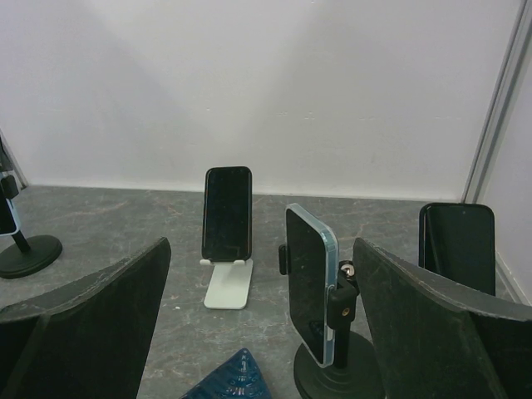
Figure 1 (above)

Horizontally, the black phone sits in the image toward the right.
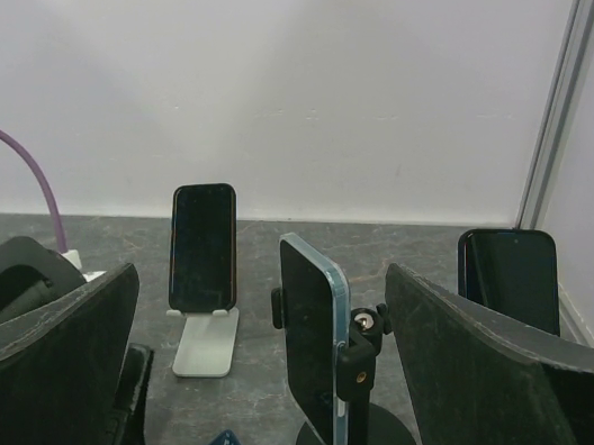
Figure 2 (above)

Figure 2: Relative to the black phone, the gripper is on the right.
